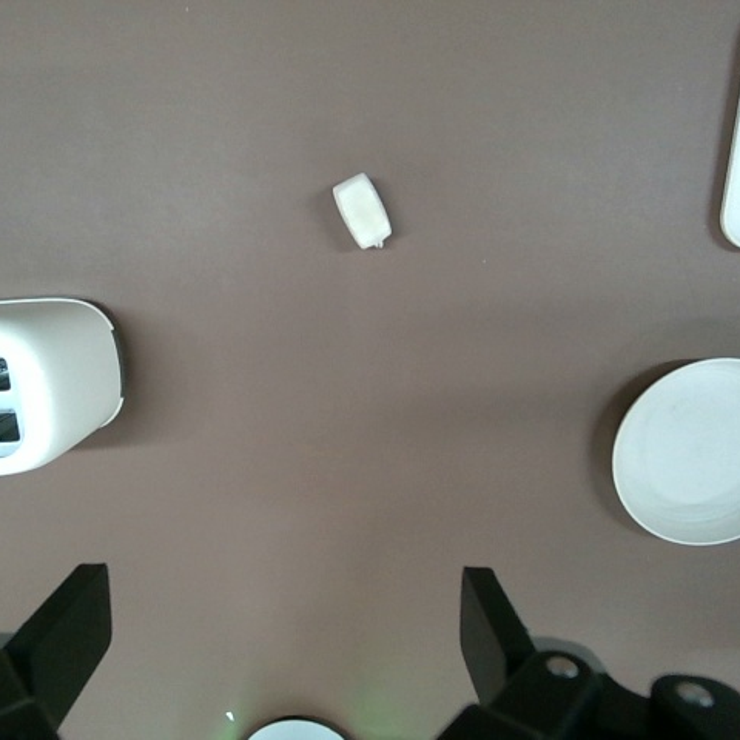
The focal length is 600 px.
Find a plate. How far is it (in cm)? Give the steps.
Location: (713, 446)
Edges: (711, 359), (711, 543)
Size in pixels = 543 - 359 = 184 px
Actual size ≈ 19.6 cm
Depth = focal length × actual size / size in pixels = 600 × 19.6 / 184 = 63.9 cm
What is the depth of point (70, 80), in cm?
55.9
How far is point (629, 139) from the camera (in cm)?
56.0
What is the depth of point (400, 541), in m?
0.650
